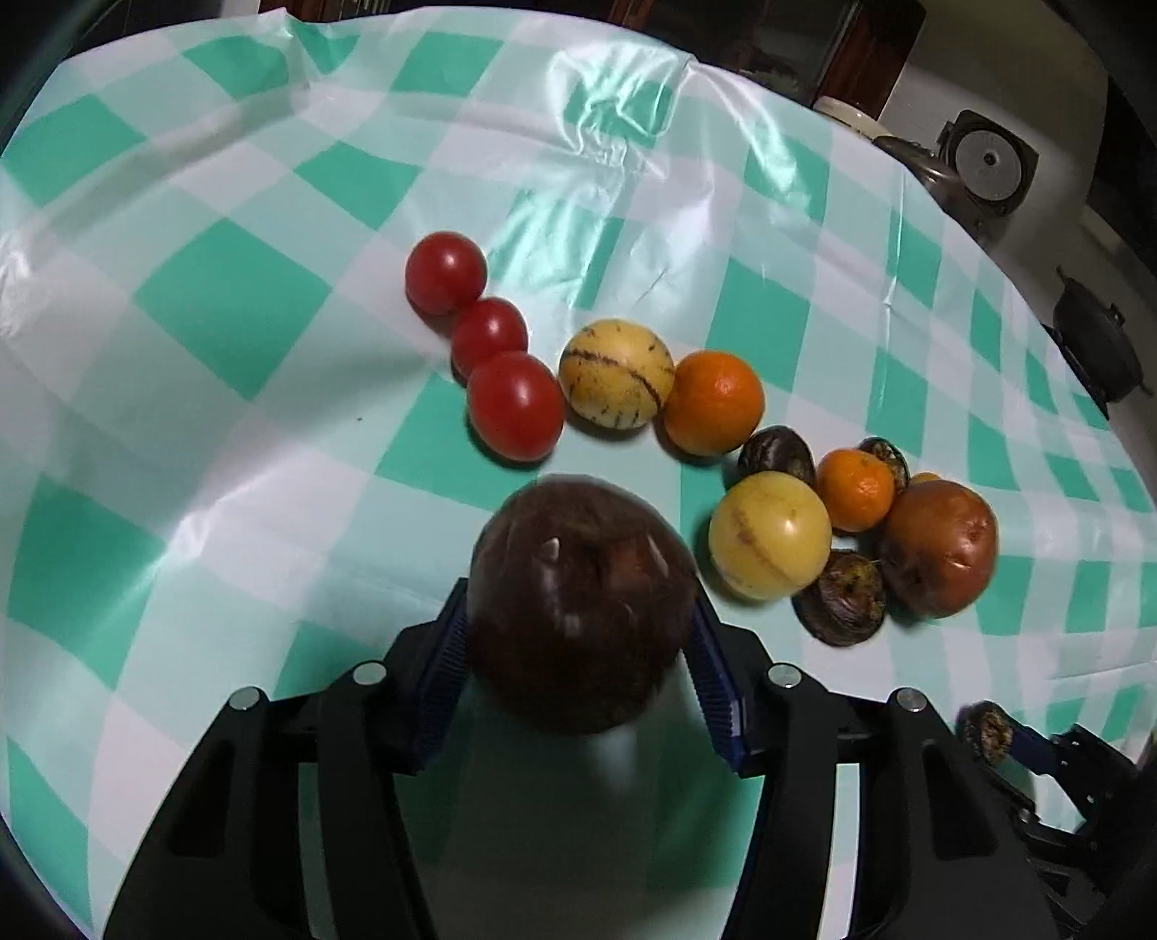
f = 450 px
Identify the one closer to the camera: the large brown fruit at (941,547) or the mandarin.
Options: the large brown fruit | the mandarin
the large brown fruit

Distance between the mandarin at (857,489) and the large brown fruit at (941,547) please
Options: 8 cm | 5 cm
5 cm

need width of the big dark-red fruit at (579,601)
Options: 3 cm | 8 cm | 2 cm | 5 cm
5 cm

